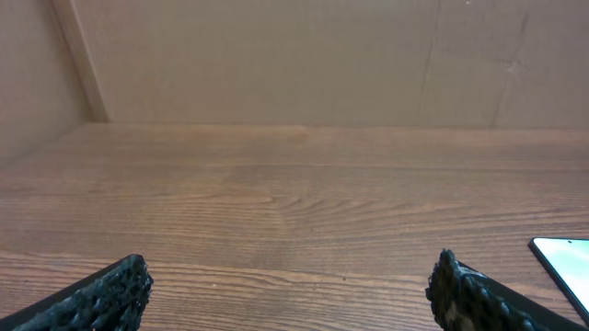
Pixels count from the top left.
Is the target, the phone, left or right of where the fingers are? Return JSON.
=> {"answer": "right"}
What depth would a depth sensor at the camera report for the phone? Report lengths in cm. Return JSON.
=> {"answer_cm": 30.2}
